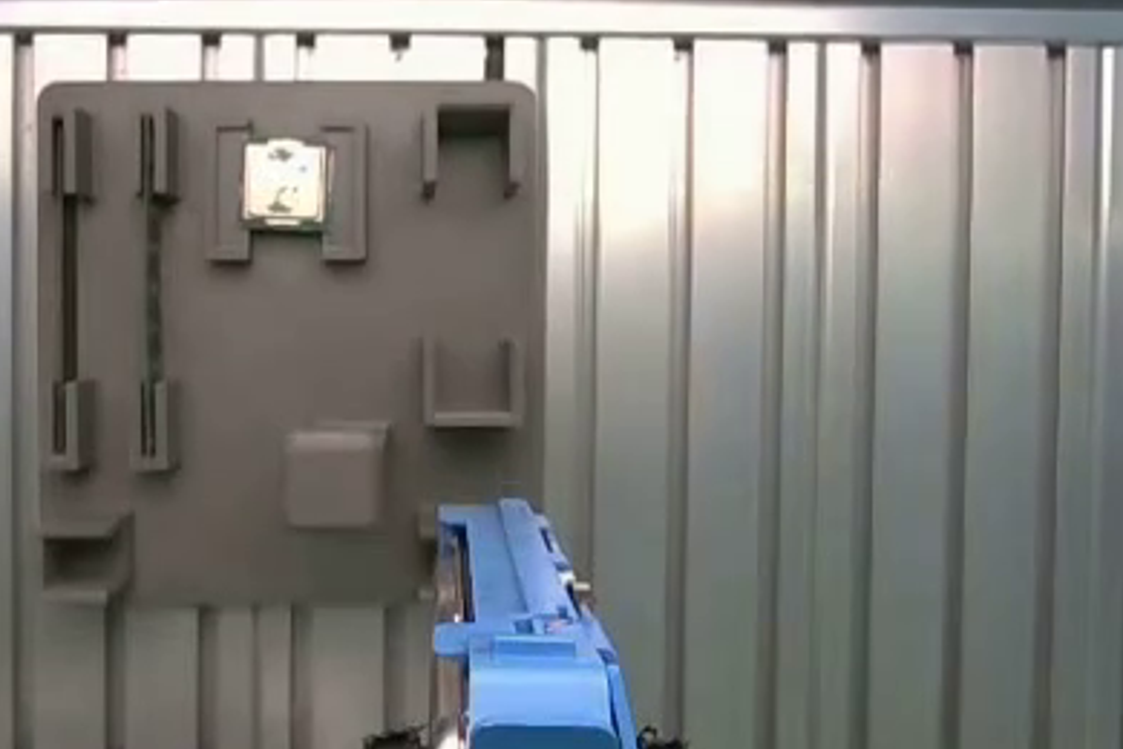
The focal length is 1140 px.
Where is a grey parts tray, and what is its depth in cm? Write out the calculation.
Location: (292, 275)
Opposite edges: (290, 84), (290, 600)
Span in pixels = 600 - 84 = 516 px
Real span ~ 21.4 cm
Distance from the camera = focal length * real span / span in pixels = 1140 * 21.4 / 516 = 47.3 cm
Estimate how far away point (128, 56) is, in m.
0.476
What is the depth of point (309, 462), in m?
0.335
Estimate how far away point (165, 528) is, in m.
0.474
